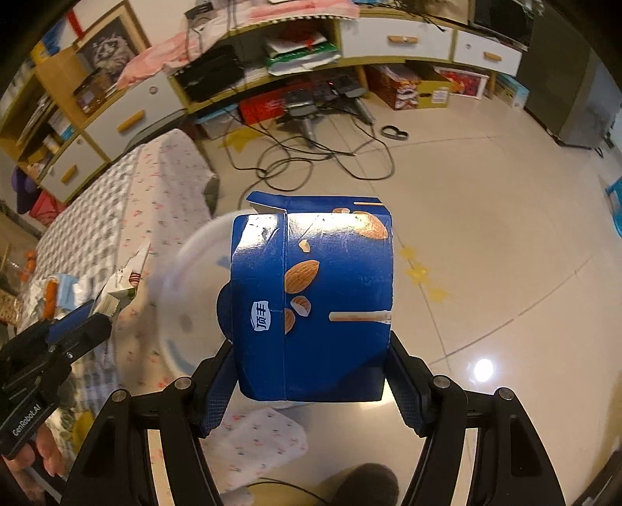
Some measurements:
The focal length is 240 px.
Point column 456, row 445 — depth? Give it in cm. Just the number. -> 4.4
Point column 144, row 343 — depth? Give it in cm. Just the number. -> 18.7
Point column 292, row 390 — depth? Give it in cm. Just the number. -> 10.2
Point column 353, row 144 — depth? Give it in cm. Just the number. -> 65.8
